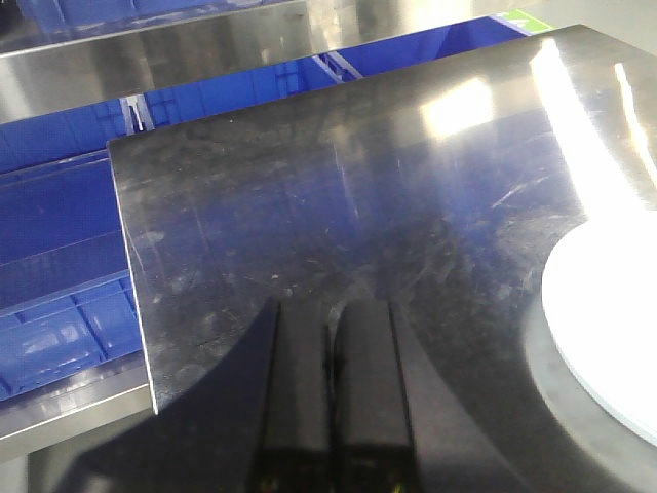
Q1. Could you check which is nearer to the camera, the plate at pixel (x=606, y=319) or point (x=82, y=367)?
A: point (x=82, y=367)
B: the plate at pixel (x=606, y=319)
A1. B

Q2. which of point (x=406, y=186) and point (x=585, y=411) does the camera see from farther away
A: point (x=585, y=411)
B: point (x=406, y=186)
A2. B

Q3. Give me the range from the camera to point (x=320, y=239).
A: 40 centimetres
B: 27 centimetres
C: 57 centimetres
A3. A

Q4. distance camera point (x=513, y=166)
A: 67 centimetres
B: 45 centimetres
A4. B

Q5. Point (x=493, y=296) closer than 58 centimetres to the lens?
A: No
B: Yes
A5. B

Q6. Give the depth of point (x=379, y=96) relative to the camera.
A: 55 centimetres
B: 37 centimetres
A6. A

Q7. I need the actual distance from the plate at pixel (x=606, y=319) to point (x=379, y=96), not the on-screen one.
A: 32 centimetres
B: 48 centimetres
A7. A

